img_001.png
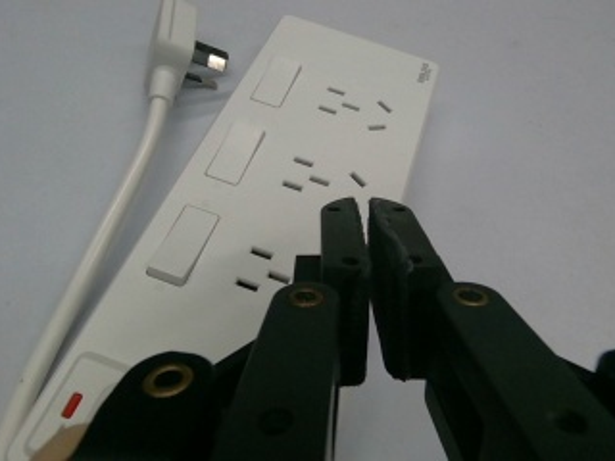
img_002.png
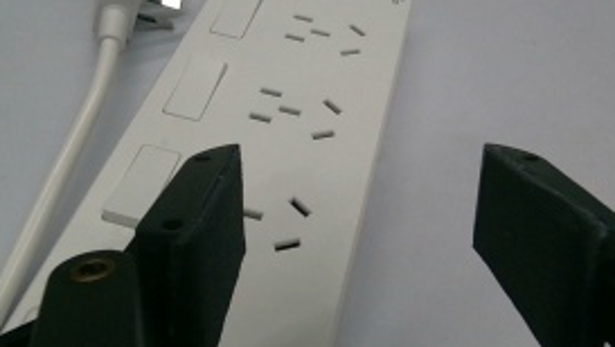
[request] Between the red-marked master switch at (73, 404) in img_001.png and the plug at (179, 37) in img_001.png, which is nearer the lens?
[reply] The red-marked master switch.
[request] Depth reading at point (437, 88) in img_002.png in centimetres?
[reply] About 22.0 cm.
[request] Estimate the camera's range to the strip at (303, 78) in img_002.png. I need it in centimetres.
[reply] About 18.6 cm.
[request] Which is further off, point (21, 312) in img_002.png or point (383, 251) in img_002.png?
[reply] Point (383, 251) in img_002.png.
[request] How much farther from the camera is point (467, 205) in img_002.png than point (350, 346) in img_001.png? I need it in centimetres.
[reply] 10.5 cm.
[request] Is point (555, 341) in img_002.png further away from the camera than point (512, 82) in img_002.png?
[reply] Nope.
